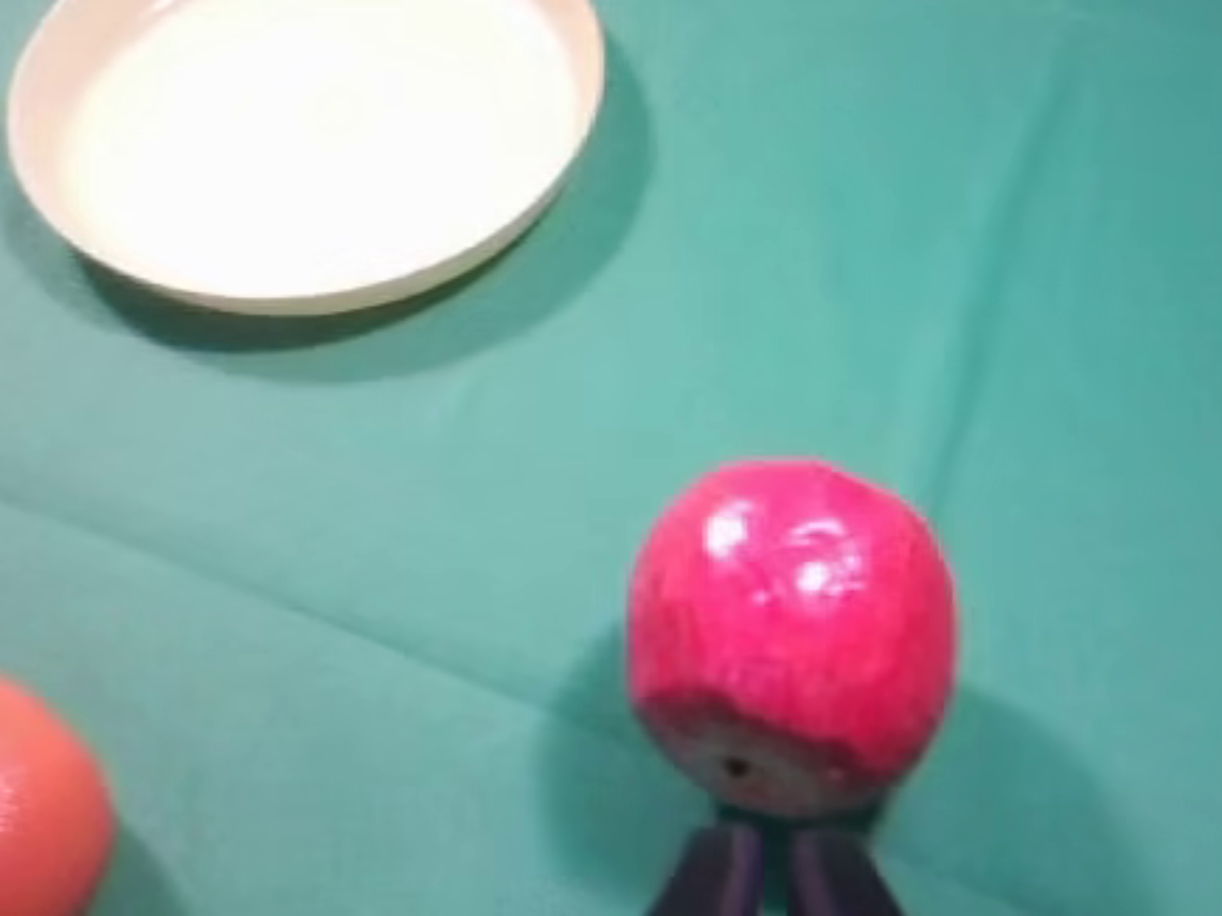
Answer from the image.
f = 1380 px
4 centimetres wide hole, the apple pass or not
Yes or no?
Answer:
no
What's the as-the-crow-flies distance from the yellow plate located at (304, 94) to the apple located at (790, 630)? [cm] No need to be exact. Write numbers in words.
Answer:
twenty-nine centimetres
closer to camera: the apple or the yellow plate?
Answer:
the apple
